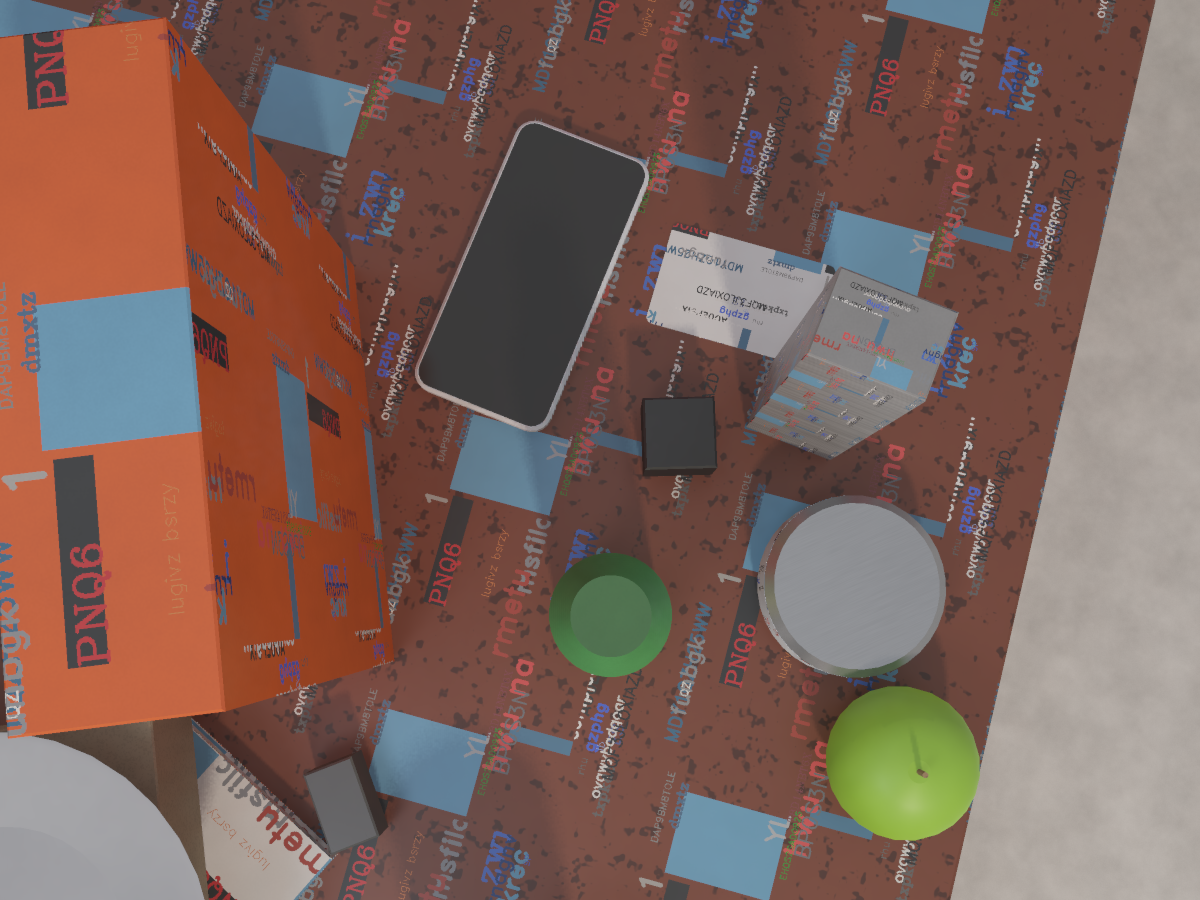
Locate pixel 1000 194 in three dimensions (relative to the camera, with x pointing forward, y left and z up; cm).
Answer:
(62.6, -20.5, 13.1)

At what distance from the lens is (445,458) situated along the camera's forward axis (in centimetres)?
61.0

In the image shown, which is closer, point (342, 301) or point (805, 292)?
point (342, 301)

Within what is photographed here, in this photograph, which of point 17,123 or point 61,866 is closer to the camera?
point 17,123

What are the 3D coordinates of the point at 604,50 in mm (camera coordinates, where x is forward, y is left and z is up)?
(636, -2, 208)

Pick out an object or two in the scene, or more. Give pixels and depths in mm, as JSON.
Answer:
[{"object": "block", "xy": [346, 802], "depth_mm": 565}, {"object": "box", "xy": [170, 400], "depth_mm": 341}]

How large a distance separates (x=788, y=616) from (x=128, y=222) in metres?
0.342

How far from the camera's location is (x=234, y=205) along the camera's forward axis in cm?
40.5

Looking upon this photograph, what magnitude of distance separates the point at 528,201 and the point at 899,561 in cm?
25.5

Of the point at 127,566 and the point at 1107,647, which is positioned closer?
the point at 127,566

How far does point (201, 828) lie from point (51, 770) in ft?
0.286

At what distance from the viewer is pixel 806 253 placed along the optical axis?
62.2cm

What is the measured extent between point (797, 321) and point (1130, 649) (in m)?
0.902

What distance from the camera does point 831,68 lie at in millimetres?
634

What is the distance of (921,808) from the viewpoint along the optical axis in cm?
53.0

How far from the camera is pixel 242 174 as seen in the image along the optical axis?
0.421 meters

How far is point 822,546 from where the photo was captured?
0.569 meters

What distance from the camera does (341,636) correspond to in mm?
486
